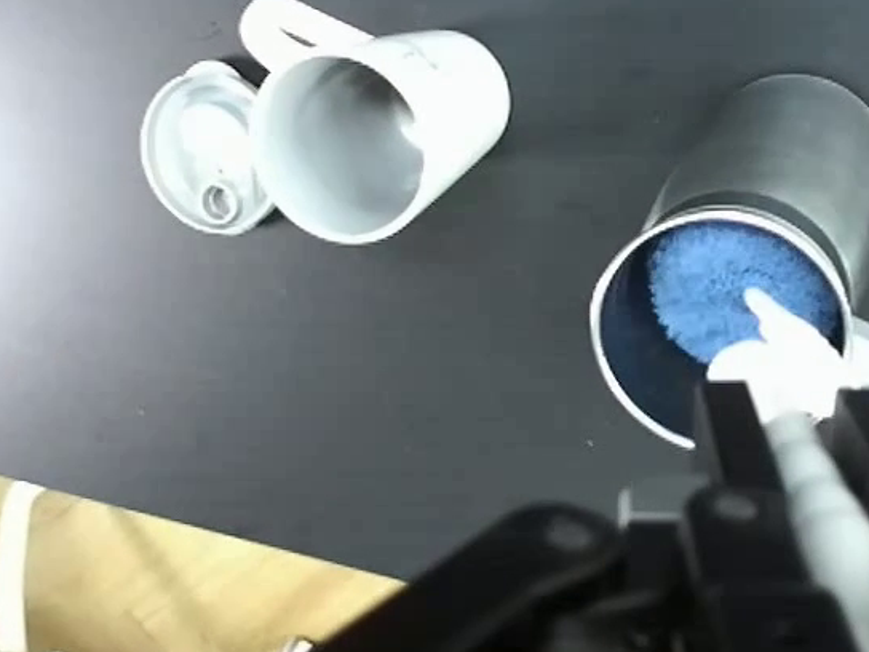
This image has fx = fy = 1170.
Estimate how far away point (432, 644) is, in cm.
10.3
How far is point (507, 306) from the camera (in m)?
0.651
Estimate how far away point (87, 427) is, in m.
0.761
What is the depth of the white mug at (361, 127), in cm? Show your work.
Actual size ≈ 9.0 cm
Edges: (337, 241), (380, 38)
Size in the image = √((380 − 337)² + (241 − 38)²) = 208 px
Distance = focal length × actual size ÷ size in the image = 1170 × 9.0 ÷ 208 = 50.6 cm
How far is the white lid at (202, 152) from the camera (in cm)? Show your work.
Actual size ≈ 9.1 cm
Edges: (189, 68), (215, 234)
Size in the image = √((215 − 189)² + (234 − 68)²) = 168 px
Distance = focal length × actual size ÷ size in the image = 1170 × 9.1 ÷ 168 = 63.4 cm
